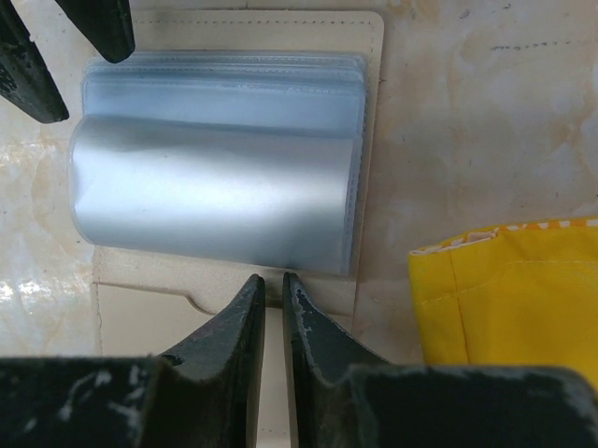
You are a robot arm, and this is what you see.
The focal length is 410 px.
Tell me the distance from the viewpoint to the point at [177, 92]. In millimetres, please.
~131 millimetres.
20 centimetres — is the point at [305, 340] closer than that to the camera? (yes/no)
Yes.
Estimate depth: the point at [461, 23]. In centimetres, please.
~12.5 centimetres.
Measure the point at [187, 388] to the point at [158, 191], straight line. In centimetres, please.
~9.8 centimetres.
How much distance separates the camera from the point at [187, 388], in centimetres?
~4.1 centimetres.
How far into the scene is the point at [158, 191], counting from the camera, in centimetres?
~12.9 centimetres.
